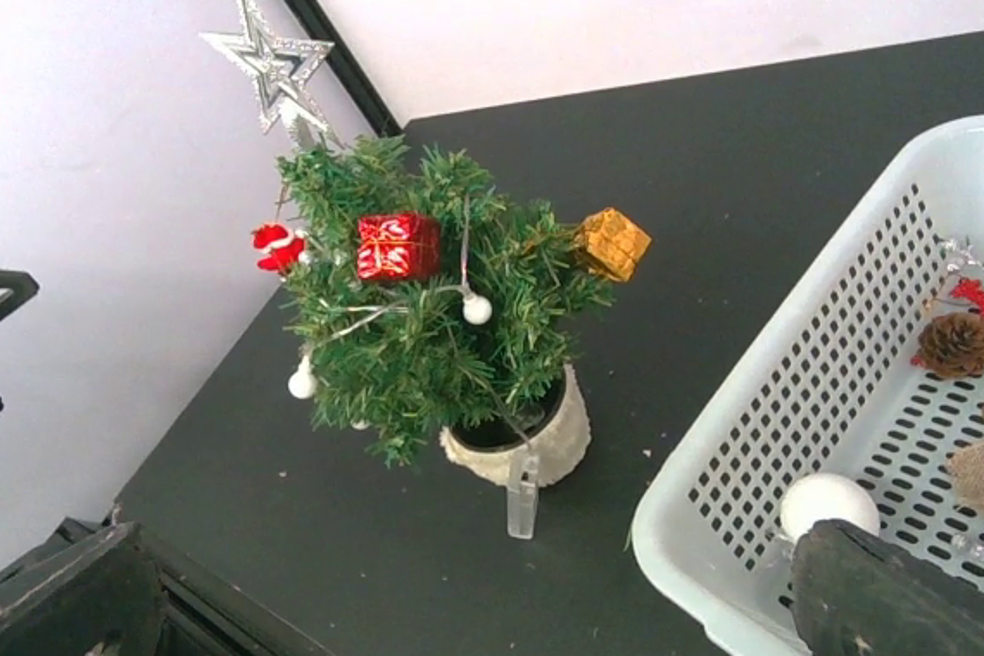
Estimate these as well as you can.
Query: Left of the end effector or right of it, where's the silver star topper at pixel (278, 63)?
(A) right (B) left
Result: B
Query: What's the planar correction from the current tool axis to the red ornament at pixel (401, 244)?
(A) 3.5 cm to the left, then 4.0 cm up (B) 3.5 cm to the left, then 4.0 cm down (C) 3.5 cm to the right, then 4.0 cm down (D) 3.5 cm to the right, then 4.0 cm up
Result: B
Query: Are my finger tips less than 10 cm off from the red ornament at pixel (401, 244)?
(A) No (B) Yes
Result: A
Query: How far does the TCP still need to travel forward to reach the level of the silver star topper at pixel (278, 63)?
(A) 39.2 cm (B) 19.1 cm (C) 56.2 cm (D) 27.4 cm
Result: D
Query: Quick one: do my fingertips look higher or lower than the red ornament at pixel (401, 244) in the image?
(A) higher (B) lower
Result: B
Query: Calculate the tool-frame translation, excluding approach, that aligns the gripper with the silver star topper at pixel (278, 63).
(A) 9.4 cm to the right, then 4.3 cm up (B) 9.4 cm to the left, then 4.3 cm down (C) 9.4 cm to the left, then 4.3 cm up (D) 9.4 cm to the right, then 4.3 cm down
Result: C
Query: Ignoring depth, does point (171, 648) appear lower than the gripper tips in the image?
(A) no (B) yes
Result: B
